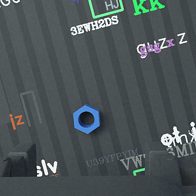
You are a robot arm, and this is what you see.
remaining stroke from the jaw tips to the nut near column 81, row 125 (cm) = 6
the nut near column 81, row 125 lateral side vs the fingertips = left
